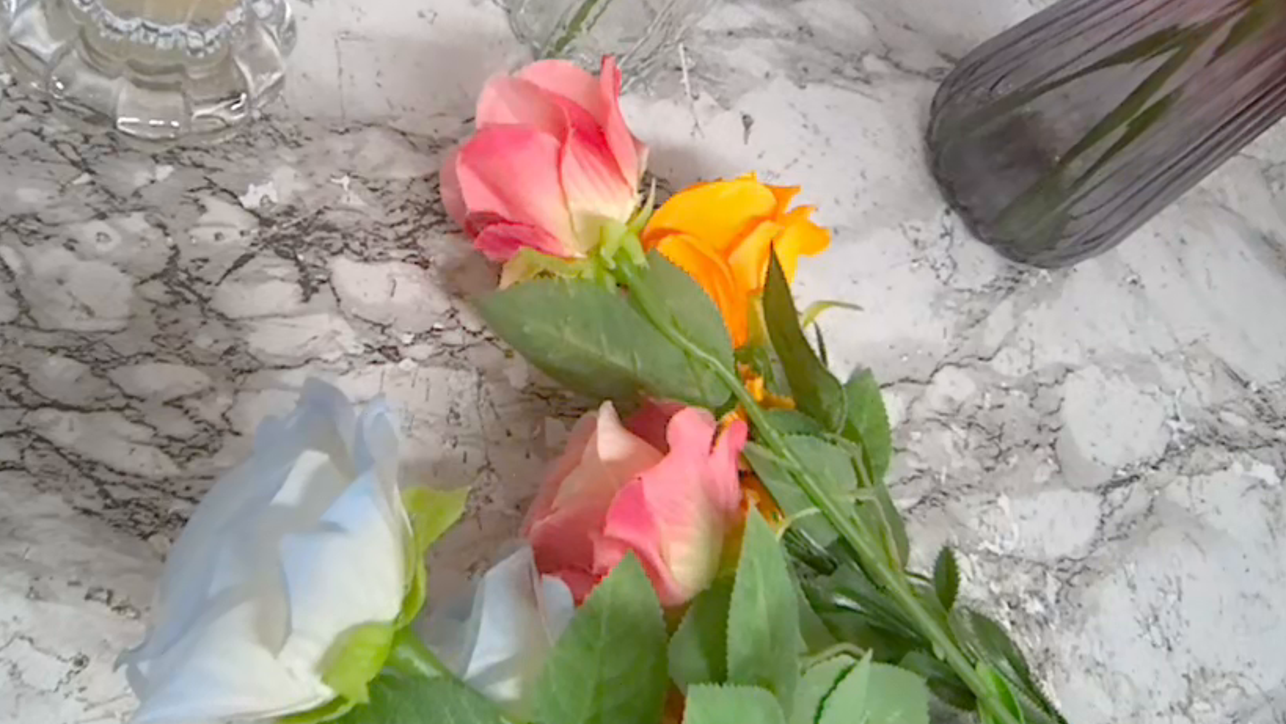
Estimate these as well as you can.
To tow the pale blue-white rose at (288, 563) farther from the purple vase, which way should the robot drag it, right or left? left
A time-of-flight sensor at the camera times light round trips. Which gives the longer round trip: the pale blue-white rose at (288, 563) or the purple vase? the purple vase
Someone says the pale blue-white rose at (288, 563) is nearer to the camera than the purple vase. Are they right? yes
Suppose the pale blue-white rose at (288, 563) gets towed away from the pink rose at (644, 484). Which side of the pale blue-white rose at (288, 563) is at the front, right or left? left
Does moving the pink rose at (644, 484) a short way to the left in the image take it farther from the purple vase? yes
